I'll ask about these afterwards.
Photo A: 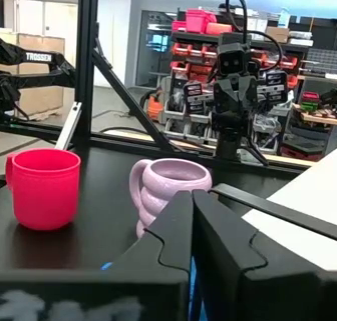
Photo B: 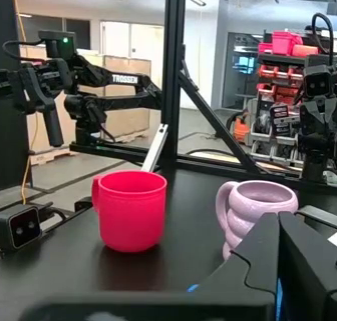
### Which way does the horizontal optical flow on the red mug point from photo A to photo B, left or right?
Right.

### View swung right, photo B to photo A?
Yes.

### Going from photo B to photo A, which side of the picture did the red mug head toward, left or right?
Left.

